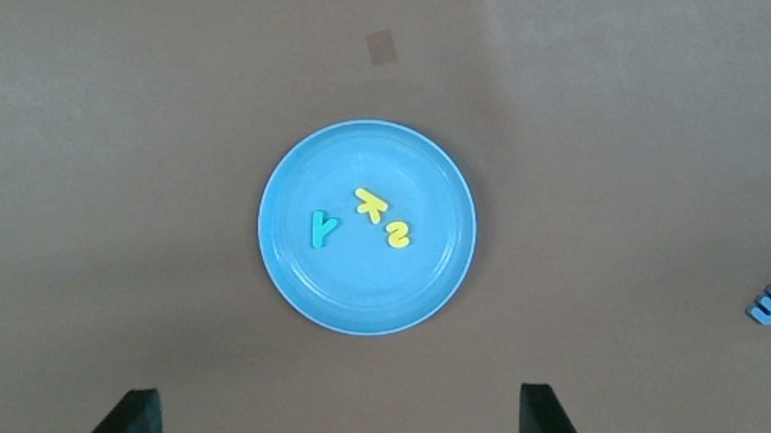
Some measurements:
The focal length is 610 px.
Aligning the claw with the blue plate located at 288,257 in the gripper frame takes 3.1 inches left and 2.2 inches down.
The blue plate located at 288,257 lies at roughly 22.3 inches from the camera.
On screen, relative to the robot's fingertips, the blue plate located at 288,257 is higher.
